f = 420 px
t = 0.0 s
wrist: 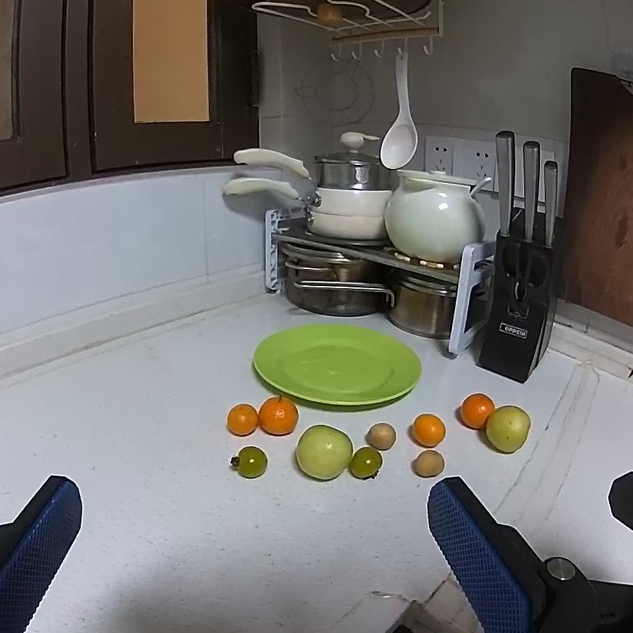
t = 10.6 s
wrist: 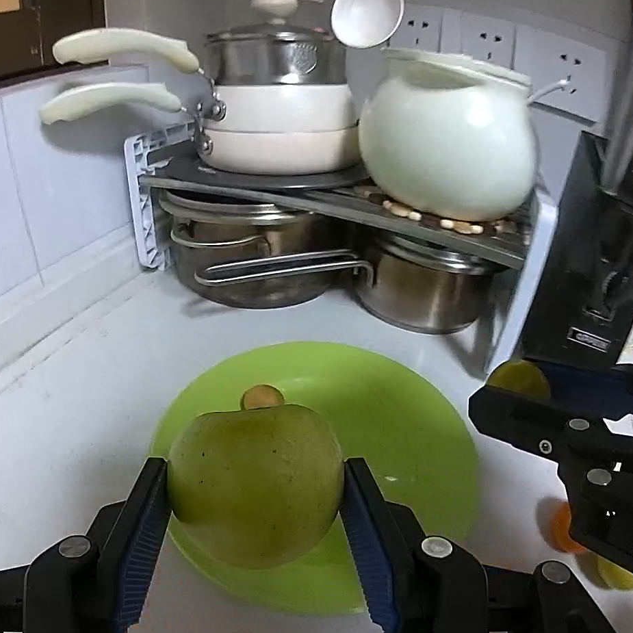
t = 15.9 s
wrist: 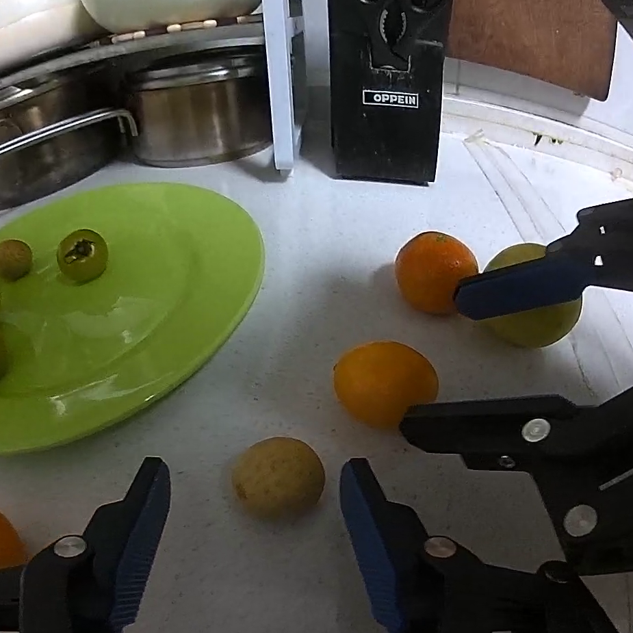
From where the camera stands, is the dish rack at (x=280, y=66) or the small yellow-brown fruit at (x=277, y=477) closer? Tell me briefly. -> Looks like the small yellow-brown fruit.
